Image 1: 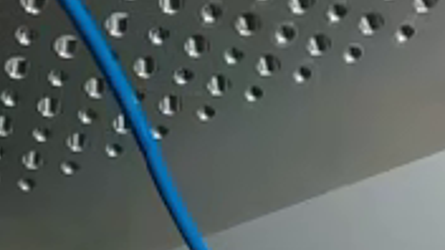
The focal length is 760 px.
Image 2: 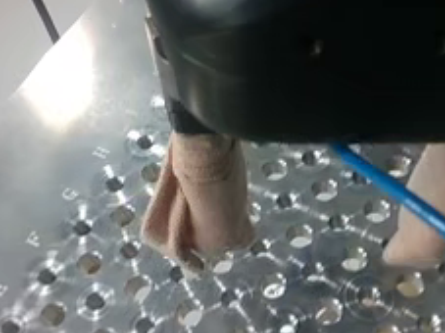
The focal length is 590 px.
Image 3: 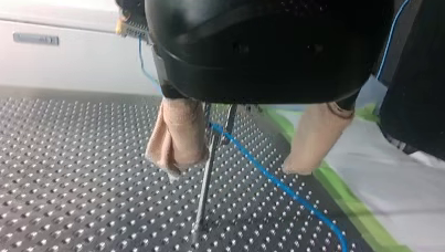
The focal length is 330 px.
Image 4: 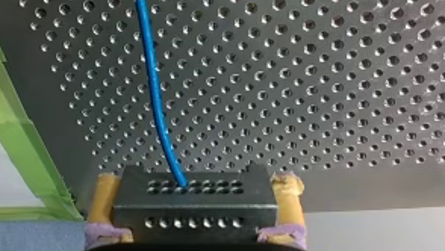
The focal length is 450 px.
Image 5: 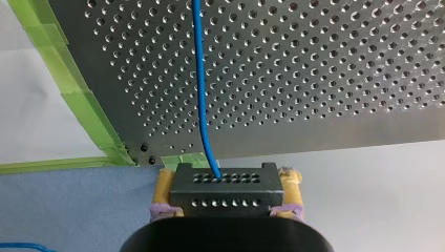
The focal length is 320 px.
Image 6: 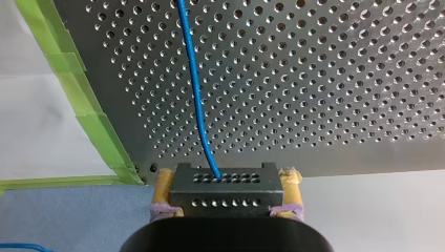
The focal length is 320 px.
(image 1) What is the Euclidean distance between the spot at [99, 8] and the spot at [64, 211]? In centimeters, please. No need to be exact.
~10 cm.
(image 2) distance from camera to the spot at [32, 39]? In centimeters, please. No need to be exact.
~125 cm.
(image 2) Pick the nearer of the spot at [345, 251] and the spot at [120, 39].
The spot at [345, 251].
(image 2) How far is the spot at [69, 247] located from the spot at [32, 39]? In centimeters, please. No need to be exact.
~112 cm.
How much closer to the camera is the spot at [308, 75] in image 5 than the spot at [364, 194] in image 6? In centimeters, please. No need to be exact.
12 cm.
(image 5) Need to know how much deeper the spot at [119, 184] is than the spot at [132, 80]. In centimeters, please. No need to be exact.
~17 cm.
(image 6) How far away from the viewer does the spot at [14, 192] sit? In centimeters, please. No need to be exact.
~59 cm.
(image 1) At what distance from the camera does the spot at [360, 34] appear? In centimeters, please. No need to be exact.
~28 cm.
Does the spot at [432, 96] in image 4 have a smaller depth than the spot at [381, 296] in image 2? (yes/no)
No.
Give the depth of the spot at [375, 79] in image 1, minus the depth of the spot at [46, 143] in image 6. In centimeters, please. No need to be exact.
-18 cm.
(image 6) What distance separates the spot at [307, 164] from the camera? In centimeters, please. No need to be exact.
~45 cm.
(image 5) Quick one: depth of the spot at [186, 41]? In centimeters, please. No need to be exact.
~35 cm.
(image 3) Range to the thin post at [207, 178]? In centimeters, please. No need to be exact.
~34 cm.
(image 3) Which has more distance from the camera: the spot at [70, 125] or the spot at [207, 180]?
The spot at [70, 125].
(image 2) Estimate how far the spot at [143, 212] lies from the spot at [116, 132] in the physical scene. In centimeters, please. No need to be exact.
~4 cm.
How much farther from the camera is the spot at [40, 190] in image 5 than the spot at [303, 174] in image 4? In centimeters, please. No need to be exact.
14 cm.
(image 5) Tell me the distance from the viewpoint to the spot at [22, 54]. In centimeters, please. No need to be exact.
~37 cm.
